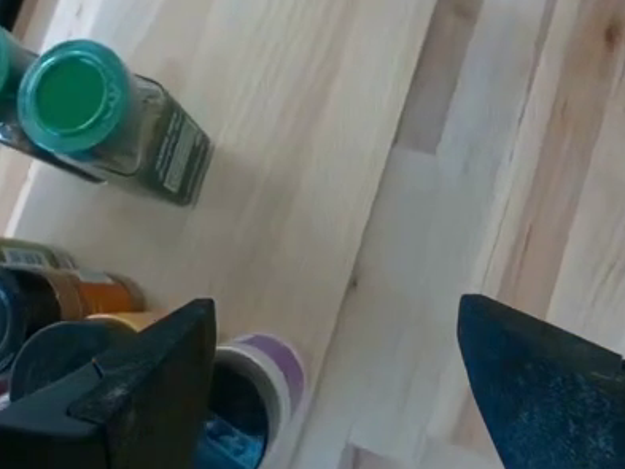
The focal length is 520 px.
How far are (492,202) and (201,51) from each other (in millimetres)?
195

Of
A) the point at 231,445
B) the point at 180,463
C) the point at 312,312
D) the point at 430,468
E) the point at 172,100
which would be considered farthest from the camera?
the point at 430,468

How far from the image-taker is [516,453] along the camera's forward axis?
0.283ft

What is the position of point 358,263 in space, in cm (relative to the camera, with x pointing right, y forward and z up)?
(2.8, 31.8, -1.7)

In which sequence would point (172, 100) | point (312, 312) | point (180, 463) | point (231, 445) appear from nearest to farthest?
point (180, 463) → point (231, 445) → point (172, 100) → point (312, 312)

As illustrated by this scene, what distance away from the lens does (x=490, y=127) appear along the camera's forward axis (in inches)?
12.64

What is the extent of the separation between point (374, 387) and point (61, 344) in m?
0.192

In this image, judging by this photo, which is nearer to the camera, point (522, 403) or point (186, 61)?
point (522, 403)

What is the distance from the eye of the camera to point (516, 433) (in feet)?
0.281

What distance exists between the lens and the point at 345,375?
31.0 centimetres

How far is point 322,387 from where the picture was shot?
1.019 ft

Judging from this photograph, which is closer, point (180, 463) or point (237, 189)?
point (180, 463)

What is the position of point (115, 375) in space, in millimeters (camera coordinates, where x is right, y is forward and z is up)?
(-27, 69, -19)

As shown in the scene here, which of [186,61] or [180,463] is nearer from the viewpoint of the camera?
[180,463]

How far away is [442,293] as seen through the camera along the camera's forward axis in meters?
0.311

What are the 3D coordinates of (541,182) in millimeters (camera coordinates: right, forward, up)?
(136, 314, 32)

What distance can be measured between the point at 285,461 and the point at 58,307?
174mm

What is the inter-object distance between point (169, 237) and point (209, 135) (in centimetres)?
6.2

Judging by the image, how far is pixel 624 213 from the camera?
307 mm

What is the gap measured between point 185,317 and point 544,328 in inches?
2.45

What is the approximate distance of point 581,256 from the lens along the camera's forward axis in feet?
1.005

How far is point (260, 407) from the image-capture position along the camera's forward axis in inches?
6.35
